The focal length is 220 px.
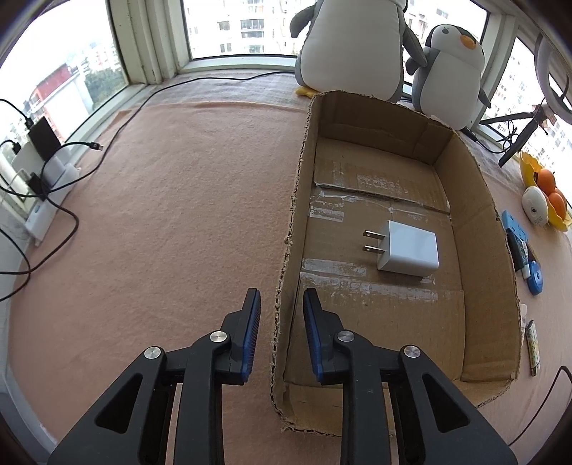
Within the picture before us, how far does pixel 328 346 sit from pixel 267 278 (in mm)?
91

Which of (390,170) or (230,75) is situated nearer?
(390,170)

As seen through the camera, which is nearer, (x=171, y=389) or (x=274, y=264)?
(x=171, y=389)

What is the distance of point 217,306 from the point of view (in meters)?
0.15

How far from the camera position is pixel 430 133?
0.609ft

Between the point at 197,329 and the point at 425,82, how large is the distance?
17.71 inches

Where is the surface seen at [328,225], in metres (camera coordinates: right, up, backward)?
(0.037, 0.010, -0.174)

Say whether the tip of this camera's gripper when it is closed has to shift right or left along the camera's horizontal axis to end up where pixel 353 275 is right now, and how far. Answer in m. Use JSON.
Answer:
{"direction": "right", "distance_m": 0.052}

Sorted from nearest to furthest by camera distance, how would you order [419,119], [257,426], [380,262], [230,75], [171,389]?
1. [171,389]
2. [257,426]
3. [380,262]
4. [419,119]
5. [230,75]

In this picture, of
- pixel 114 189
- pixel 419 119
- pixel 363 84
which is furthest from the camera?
pixel 363 84

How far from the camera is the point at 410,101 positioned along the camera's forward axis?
0.32 metres

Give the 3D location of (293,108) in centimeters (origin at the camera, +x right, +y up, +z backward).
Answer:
(1.5, 18.1, -26.9)

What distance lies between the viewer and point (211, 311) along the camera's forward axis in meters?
0.14

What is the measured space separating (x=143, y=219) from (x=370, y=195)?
216 millimetres

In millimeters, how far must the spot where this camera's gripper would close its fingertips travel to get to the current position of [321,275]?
38

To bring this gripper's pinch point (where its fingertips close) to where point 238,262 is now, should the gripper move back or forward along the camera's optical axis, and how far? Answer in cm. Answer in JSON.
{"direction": "forward", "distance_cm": 3.3}

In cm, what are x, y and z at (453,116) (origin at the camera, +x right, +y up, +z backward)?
(29.6, 21.1, -25.0)

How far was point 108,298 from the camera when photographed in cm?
14.3

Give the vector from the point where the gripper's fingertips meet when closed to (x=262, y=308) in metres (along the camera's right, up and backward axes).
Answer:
(-0.014, -0.014, -0.017)

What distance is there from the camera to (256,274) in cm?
15.9

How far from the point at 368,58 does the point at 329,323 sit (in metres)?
0.34

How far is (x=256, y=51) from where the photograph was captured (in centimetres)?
35.2

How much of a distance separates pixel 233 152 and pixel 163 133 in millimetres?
125

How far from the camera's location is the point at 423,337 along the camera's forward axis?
130 millimetres

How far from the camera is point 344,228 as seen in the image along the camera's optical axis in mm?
173

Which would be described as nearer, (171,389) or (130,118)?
(171,389)
